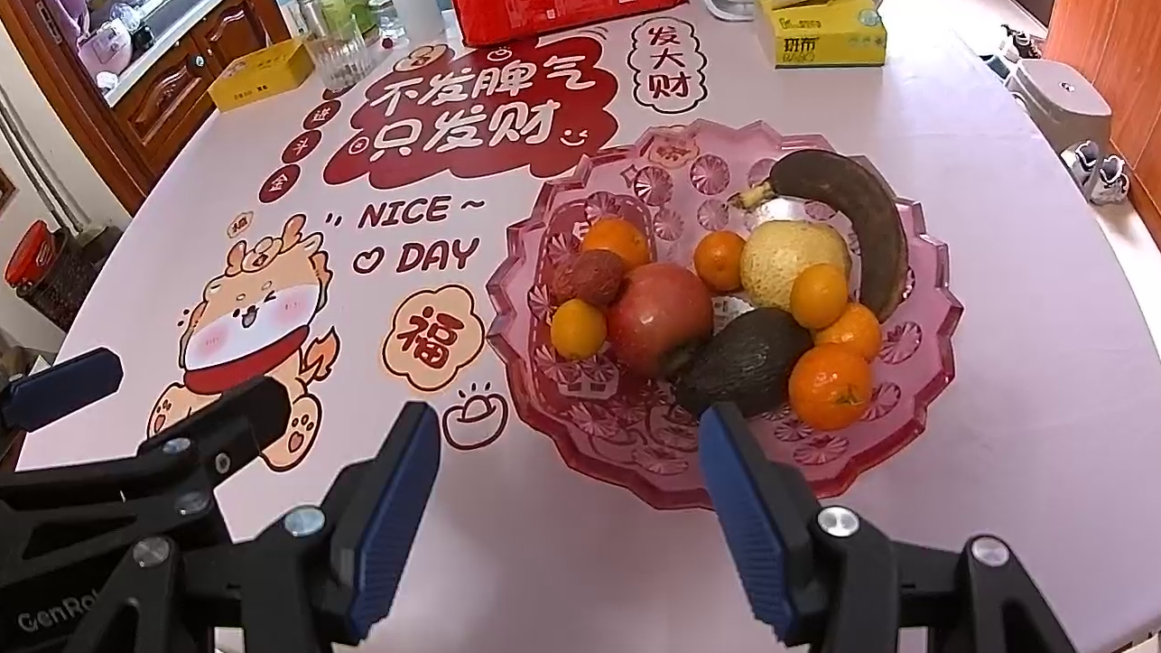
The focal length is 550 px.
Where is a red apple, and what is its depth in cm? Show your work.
Location: (659, 313)
Edges: (612, 348), (700, 280)
Apparent size = √((700 - 612)² + (348 - 280)²) = 111 px
True size ≈ 6.4 cm
Depth = focal length × true size / apparent size = 550 × 6.4 / 111 = 31.7 cm
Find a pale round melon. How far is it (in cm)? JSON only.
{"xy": [780, 252], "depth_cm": 29.6}
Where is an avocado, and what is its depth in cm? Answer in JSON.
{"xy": [745, 366], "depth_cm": 28.1}
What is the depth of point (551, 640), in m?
0.250
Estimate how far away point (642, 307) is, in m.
0.305
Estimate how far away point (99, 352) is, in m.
0.158
